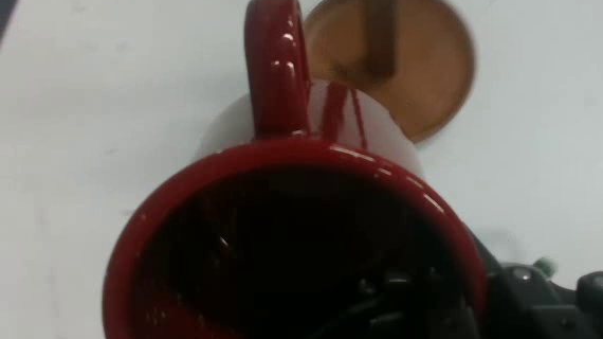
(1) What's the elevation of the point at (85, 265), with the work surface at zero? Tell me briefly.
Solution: It's 0.0 cm up.
